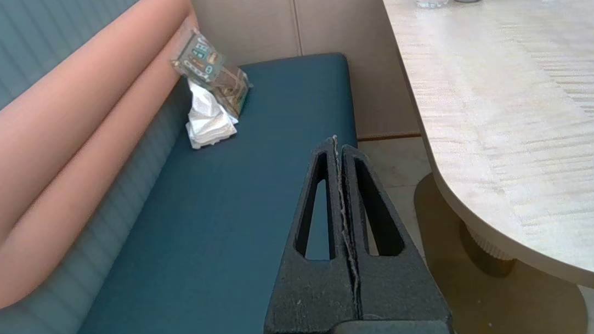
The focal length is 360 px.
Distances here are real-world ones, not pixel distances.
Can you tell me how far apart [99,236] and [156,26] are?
55.9 cm

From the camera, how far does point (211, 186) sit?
2.937 ft

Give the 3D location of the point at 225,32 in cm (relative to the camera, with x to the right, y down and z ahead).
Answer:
(-28.8, -54.9, 143.2)

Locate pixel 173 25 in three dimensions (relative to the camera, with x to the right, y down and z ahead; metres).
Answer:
(-0.360, -0.417, 1.037)

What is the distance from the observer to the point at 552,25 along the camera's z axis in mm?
600

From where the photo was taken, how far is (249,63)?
1.506 metres

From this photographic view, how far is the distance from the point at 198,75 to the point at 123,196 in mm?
419

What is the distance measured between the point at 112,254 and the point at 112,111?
314mm

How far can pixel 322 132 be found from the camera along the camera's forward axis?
99.6 cm

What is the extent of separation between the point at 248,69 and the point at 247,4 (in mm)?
246

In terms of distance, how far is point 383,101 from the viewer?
5.241 ft

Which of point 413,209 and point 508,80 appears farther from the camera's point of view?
point 413,209

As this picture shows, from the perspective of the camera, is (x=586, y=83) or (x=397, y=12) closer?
(x=586, y=83)

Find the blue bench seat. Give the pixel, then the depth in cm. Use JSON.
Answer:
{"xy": [214, 228], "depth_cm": 78.3}

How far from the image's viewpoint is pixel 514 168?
1.174 feet

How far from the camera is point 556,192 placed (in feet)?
1.073

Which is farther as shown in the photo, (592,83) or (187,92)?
(187,92)

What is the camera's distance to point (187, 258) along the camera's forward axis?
0.732 meters
